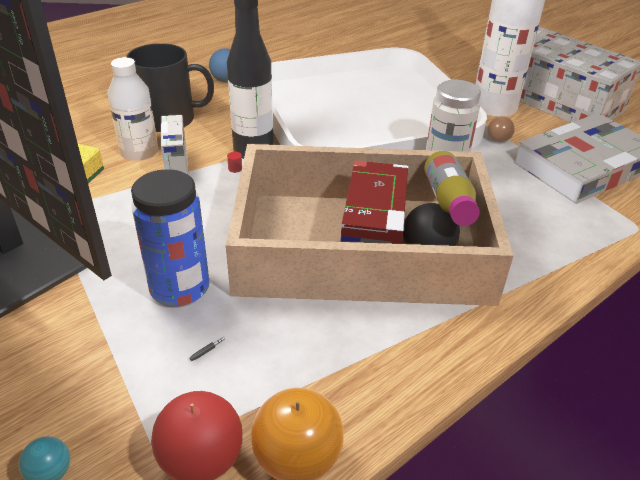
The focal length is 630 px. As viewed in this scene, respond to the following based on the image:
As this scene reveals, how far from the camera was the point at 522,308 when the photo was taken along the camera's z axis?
70.6 cm

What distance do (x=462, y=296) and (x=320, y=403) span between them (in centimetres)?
24.7

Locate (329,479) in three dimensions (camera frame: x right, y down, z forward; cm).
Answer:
(0.8, 20.6, 54.5)

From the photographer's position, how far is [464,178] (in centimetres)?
71.2

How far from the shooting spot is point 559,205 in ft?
2.804

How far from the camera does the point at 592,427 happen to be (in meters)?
1.673

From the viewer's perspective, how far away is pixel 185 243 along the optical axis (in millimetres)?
640

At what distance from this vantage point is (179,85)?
37.10 inches

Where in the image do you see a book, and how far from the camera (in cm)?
(582, 157), 88.1 cm

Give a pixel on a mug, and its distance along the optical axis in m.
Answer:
[169, 80], 0.926 m

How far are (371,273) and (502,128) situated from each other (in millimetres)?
398

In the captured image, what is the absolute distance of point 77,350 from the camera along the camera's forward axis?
646 millimetres

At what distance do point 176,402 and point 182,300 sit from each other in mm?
177

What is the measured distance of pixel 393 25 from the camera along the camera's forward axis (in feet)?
4.342

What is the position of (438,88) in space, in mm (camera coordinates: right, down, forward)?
(155, -198, 830)

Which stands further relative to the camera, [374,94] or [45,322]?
[374,94]

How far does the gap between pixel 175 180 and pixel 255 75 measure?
26.5 centimetres

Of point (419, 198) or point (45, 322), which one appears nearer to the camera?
point (45, 322)

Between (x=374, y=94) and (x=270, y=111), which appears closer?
(x=270, y=111)
